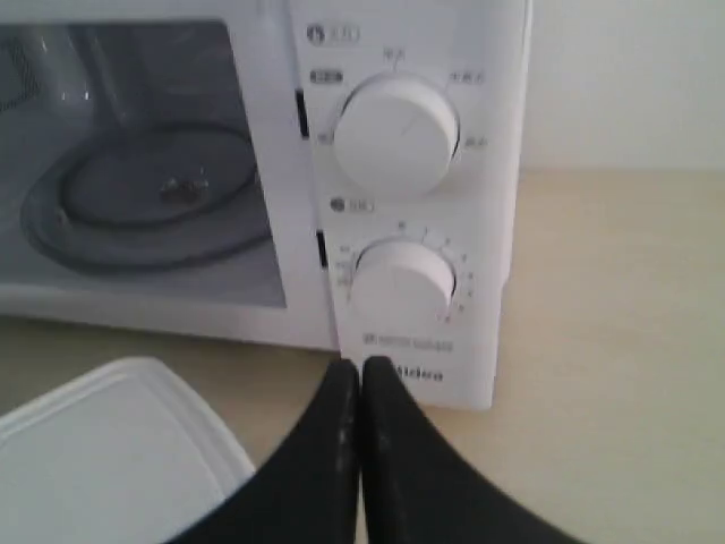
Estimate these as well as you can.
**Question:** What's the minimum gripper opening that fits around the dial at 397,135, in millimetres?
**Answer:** Roughly 43 mm

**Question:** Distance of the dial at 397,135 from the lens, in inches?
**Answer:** Roughly 7.8 in

